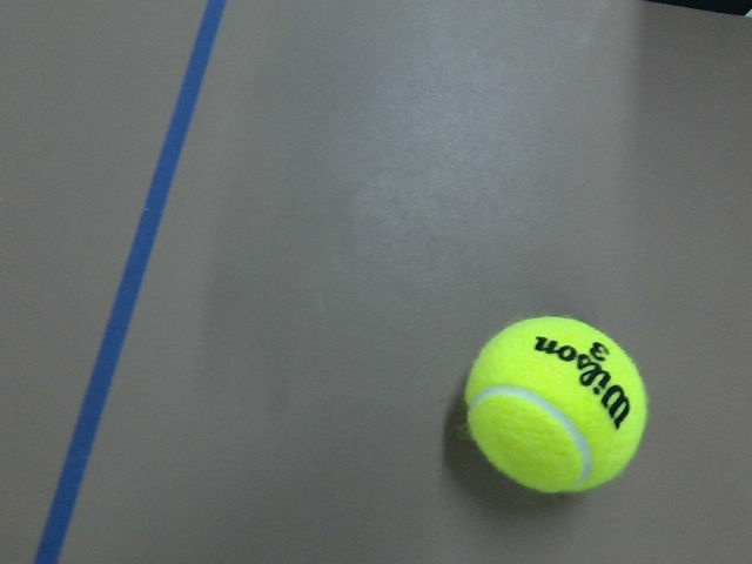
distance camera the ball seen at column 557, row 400 Depth: 19.3 centimeters.
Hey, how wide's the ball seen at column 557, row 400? roughly 6.7 centimeters
